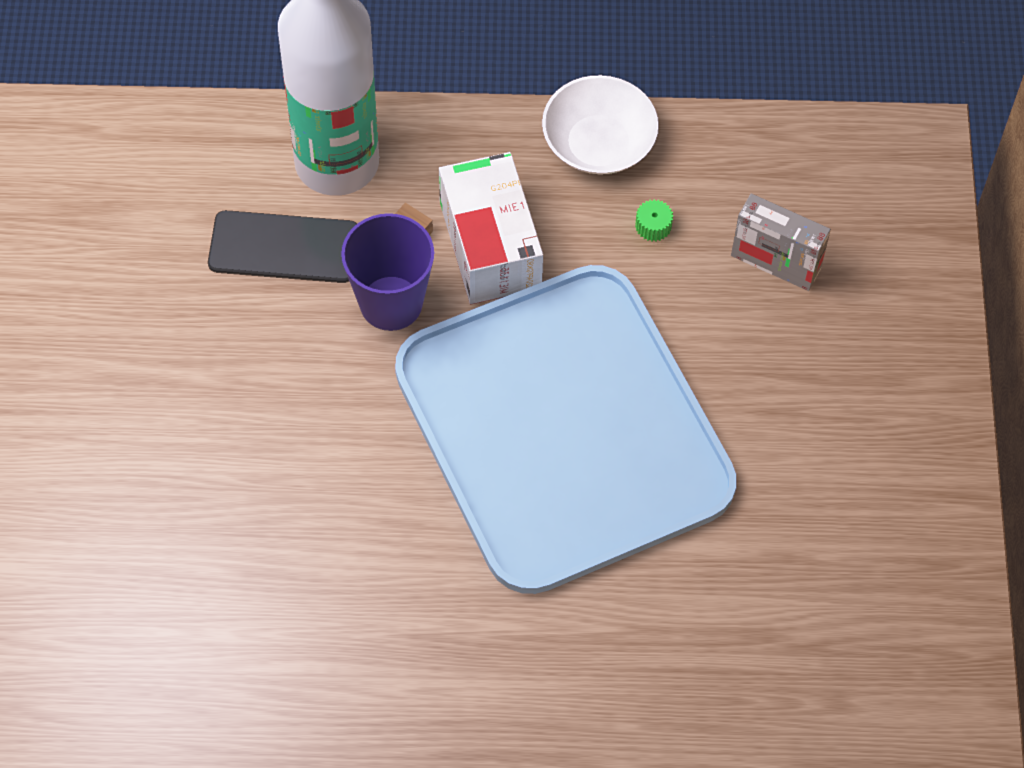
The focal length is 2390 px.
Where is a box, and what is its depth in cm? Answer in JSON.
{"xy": [780, 242], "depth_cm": 236.0}
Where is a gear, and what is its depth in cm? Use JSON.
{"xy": [654, 220], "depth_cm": 242.1}
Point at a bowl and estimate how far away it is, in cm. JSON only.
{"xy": [600, 124], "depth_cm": 249.5}
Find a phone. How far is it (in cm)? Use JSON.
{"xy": [279, 246], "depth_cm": 241.7}
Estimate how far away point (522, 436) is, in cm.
232.7
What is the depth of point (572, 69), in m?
3.523
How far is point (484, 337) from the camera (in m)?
2.377
